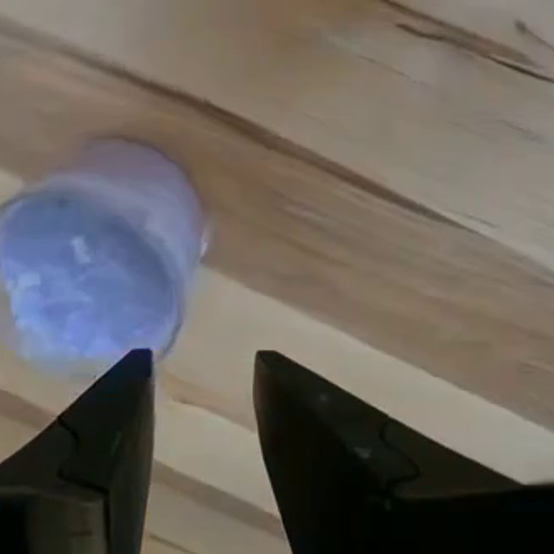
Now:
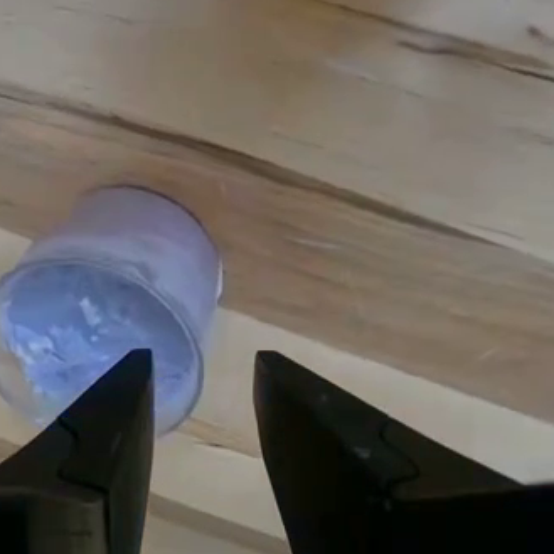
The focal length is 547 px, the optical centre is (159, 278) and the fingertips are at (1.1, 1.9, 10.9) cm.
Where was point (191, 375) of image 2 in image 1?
[169, 320]
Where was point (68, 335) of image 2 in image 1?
[57, 273]
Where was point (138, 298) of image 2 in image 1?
[128, 242]
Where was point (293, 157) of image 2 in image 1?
[292, 128]
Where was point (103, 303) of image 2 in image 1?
[94, 244]
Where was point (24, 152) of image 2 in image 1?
[26, 93]
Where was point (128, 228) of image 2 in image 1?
[124, 175]
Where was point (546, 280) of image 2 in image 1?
[513, 269]
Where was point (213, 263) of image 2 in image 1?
[201, 221]
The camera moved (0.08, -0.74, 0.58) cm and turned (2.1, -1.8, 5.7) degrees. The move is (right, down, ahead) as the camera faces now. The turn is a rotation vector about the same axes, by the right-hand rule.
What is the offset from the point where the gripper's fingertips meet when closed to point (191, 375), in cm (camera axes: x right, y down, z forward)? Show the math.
In image 1: (169, 320)
Lens distortion: small
With the camera's turn undone = (169, 320) rotated by (-2.1, 1.8, -5.7) degrees = (191, 338)
Parallax in y = 338 − 375 = -37 px
Pixels from centre = 338 − 278 = 60 px
Depth = (focal length × move down − pixels from centre × move ahead) ÷ parallax = (547 × (-0.74) − 60 × 0.58) ÷ (-37) = (-404.78 − 34.8) ÷ (-37) = -439.58 ÷ (-37) = 11.9 cm
Right of the camera = (x − centre x) × depth ÷ focal length = (191 − 159) × 11.9 ÷ 547 = 0.7 cm
Down from the camera = (y − centre y) × depth ÷ focal length = (375 − 278) × 11.9 ÷ 547 = 2.1 cm
Offset = (right, down, depth) − fingertips = (0.7, 2.1, 11.9) − (1.1, 1.9, 10.9) = (-0.4, 0.2, 1.0) cm
Would the fingertips close on that exact spot? maybe
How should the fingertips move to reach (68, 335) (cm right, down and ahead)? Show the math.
In image 1: (57, 273)
Lens distortion: small
With the camera's turn undone = (57, 273) rotated by (-2.1, 1.8, -5.7) degrees = (76, 302)
Parallax in y = 302 − 335 = -33 px
Pixels from centre = 302 − 278 = 24 px
Depth = (focal length × move down − pixels from centre × move ahead) ÷ parallax = (547 × (-0.74) − 24 × 0.58) ÷ (-33) = (-404.78 − 13.92) ÷ (-33) = -418.7 ÷ (-33) = 12.7 cm
Right of the camera = (x − centre x) × depth ÷ focal length = (68 − 159) × 12.7 ÷ 547 = -2.1 cm
Down from the camera = (y − centre y) × depth ÷ focal length = (335 − 278) × 12.7 ÷ 547 = 1.3 cm
Offset = (right, down, depth) − fingertips = (-2.1, 1.3, 12.7) − (1.1, 1.9, 10.9) = (-3.2, -0.6, 1.8) cm
Would the fingertips close on that exact spot? no
